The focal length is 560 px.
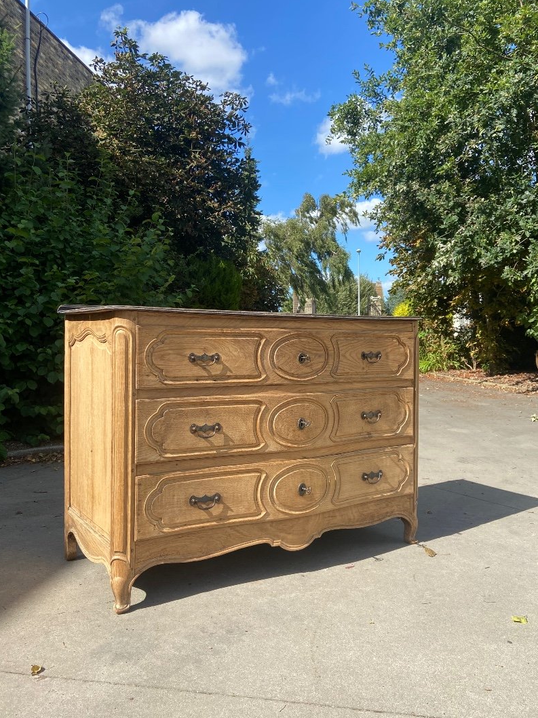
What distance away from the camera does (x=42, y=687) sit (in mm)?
1891

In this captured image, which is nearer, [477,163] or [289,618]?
[289,618]

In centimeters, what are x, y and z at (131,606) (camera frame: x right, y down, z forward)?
(-64, 114, 254)

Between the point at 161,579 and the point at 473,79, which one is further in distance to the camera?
the point at 473,79

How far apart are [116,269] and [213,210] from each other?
5.28 metres

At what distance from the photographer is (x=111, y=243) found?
593 centimetres

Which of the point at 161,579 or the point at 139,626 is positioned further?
the point at 161,579

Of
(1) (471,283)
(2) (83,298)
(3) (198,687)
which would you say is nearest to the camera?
(3) (198,687)

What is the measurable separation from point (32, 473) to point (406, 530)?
3299mm

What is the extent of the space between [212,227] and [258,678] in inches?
371

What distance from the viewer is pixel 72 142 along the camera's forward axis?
338 inches

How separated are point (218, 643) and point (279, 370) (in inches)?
49.8

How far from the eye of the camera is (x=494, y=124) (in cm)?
966

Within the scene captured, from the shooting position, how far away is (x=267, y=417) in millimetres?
2788

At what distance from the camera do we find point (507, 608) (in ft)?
8.47

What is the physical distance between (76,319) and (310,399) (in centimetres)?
132

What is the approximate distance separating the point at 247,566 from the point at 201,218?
8436 mm

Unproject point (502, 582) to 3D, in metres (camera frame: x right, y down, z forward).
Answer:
(1.20, 1.15, 2.87)

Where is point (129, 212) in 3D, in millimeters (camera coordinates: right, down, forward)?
(-1799, -1897, 7167)

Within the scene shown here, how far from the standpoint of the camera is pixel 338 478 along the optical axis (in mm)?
3049

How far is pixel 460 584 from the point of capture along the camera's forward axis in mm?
2833

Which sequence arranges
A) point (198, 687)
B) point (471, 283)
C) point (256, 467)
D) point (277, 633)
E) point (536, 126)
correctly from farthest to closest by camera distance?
point (471, 283)
point (536, 126)
point (256, 467)
point (277, 633)
point (198, 687)

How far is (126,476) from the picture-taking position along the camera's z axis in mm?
2407
